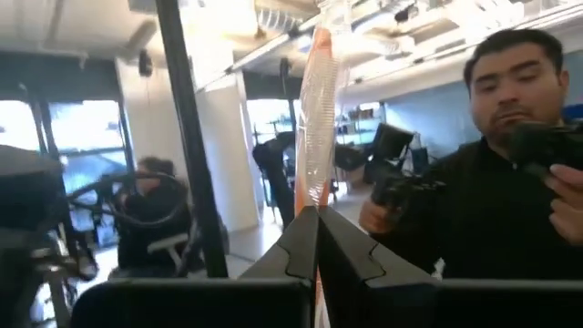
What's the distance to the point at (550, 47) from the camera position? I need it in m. approx. 0.52 m
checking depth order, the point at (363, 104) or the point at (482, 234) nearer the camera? the point at (482, 234)
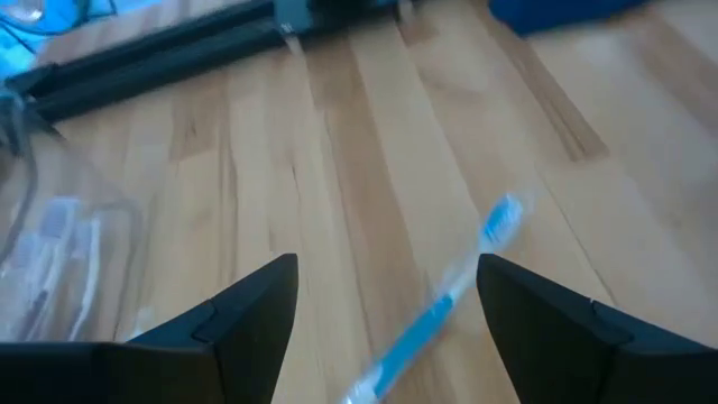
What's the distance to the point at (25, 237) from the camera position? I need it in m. approx. 0.27 m
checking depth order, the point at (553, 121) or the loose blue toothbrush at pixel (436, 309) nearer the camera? the loose blue toothbrush at pixel (436, 309)
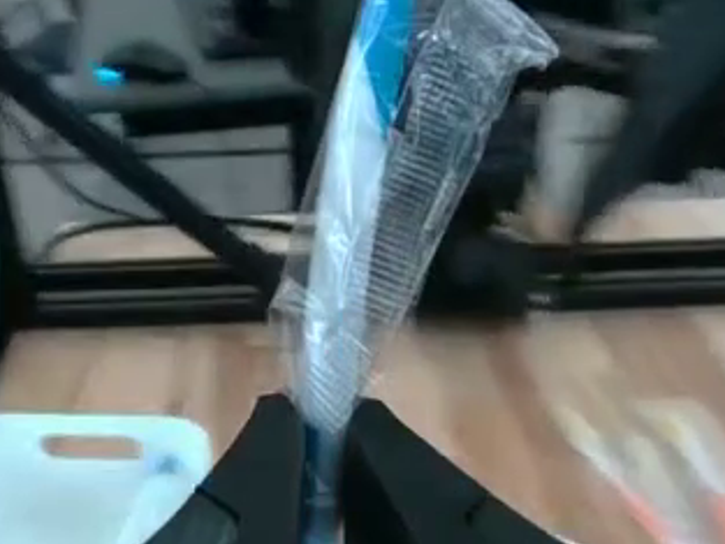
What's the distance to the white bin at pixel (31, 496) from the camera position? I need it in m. approx. 0.40 m
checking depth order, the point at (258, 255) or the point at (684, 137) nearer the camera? the point at (684, 137)
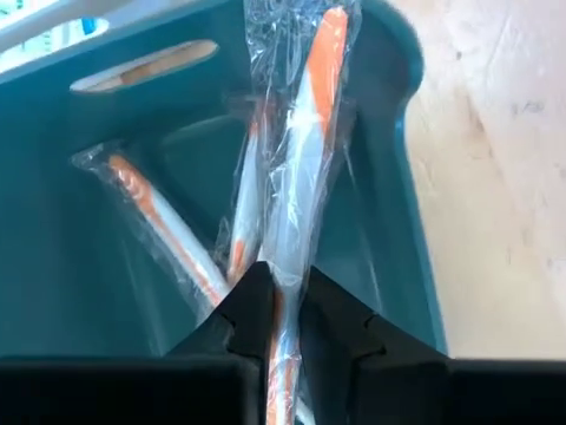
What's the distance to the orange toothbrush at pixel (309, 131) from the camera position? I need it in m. approx. 0.10 m
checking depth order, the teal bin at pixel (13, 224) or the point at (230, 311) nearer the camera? the point at (230, 311)
